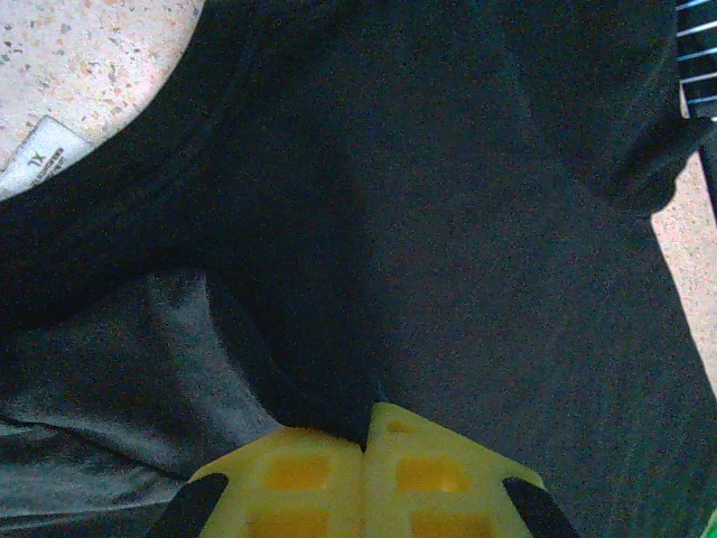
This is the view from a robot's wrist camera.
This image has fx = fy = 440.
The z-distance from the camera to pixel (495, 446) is 294 millimeters.
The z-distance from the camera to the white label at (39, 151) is 156 millimeters.
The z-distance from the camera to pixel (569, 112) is 277 millimeters.
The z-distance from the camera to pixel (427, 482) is 69 millimeters.
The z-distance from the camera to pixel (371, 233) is 225 millimeters.
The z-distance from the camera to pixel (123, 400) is 171 millimeters.
